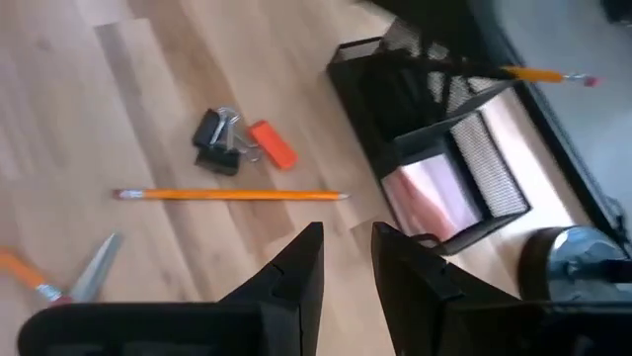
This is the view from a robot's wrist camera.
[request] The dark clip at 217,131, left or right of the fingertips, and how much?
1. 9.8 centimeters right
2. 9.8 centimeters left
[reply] 2
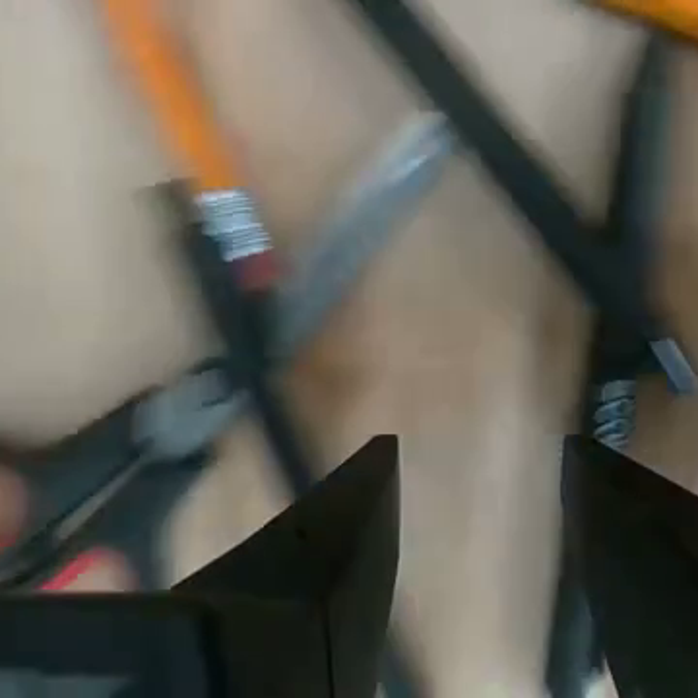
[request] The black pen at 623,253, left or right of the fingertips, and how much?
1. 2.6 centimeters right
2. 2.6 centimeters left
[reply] 1
